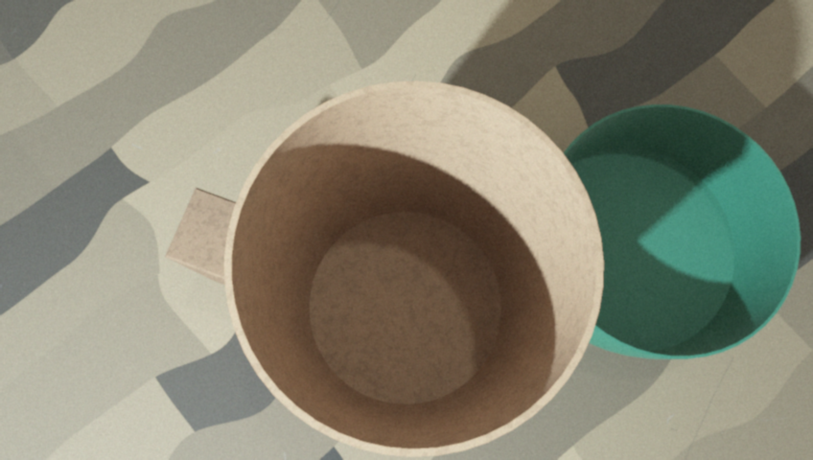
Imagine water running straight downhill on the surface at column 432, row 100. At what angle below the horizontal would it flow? 90°.
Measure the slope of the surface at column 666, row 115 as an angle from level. 90°.
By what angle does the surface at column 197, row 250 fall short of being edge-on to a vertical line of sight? 90°.
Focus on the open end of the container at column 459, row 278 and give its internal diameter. 4.1 inches.
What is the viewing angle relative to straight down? 11°.
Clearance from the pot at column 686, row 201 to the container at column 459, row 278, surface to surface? 0.4 inches.
